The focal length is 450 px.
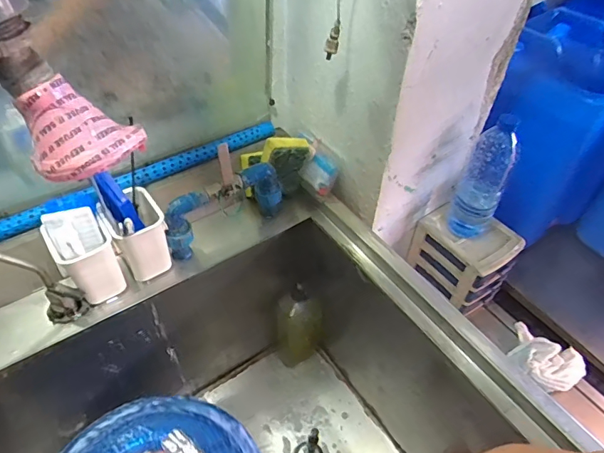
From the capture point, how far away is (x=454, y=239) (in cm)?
89.9

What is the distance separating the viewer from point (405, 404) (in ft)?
3.30

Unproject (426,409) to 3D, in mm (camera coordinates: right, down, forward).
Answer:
(276, 406, 986)

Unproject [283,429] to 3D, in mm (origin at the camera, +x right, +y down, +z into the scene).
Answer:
(-38, 428, 945)

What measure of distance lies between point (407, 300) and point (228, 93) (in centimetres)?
45.2

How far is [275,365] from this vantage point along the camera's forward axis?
1049 millimetres

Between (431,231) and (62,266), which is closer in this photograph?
(62,266)

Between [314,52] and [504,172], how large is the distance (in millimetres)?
382

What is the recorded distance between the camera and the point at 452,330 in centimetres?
64.0

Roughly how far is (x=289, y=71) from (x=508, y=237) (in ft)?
1.80

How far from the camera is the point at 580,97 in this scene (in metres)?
0.84

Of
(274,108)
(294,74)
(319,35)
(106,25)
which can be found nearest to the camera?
(106,25)

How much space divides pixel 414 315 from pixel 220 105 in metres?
0.47

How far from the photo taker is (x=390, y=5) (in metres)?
0.54

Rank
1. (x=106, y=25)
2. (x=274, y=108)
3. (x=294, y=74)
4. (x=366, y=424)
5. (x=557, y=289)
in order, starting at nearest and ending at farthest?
1. (x=106, y=25)
2. (x=294, y=74)
3. (x=274, y=108)
4. (x=366, y=424)
5. (x=557, y=289)

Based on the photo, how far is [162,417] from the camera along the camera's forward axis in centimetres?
54.9

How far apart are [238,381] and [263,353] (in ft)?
0.32

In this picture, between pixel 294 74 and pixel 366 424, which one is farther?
pixel 366 424

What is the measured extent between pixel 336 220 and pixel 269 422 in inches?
18.61

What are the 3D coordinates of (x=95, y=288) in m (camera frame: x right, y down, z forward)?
(-0.295, 0.089, 0.649)

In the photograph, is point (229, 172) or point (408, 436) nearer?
point (229, 172)

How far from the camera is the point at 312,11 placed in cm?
67.8

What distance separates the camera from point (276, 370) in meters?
1.04
